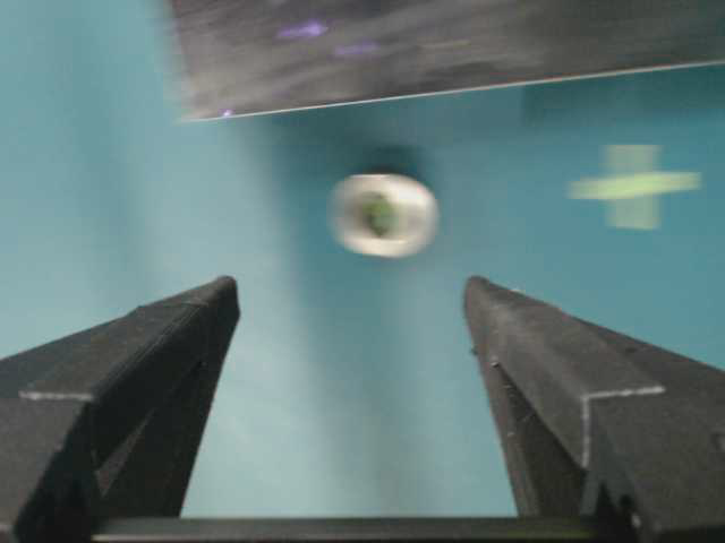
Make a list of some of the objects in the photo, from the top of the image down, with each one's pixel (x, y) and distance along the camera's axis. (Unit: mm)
1. black flat panel: [246, 57]; 180 mm
2. yellow tape cross: [632, 187]; 211 mm
3. small white round object: [384, 215]; 219 mm

